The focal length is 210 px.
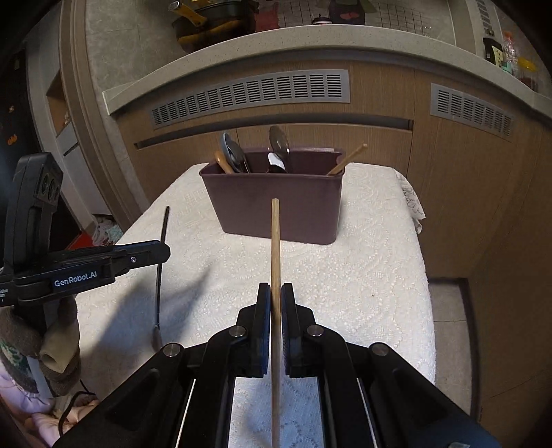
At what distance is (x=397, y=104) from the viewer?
0.34 metres

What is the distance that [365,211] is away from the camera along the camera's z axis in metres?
0.33

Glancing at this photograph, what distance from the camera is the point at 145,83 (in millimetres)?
418

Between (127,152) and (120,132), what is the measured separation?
0.298 ft

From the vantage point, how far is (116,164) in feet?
2.00

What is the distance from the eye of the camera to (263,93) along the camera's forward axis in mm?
421

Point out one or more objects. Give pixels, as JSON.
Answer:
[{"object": "pale speckled countertop", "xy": [276, 45]}]

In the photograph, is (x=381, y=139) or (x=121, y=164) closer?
(x=381, y=139)

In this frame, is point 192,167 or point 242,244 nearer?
point 242,244

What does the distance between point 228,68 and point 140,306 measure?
52.8 cm

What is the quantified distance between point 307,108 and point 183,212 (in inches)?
13.97

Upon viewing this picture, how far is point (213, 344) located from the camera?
0.230 ft

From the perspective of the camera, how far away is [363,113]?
39.2 centimetres

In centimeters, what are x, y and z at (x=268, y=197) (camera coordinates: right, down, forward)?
(-0.8, -4.4, 25.7)

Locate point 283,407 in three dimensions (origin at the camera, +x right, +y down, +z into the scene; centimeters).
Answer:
(0.8, 15.3, 14.2)

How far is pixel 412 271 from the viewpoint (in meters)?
0.23

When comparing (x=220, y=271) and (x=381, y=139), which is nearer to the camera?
(x=220, y=271)

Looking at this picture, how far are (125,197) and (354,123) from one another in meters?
0.82
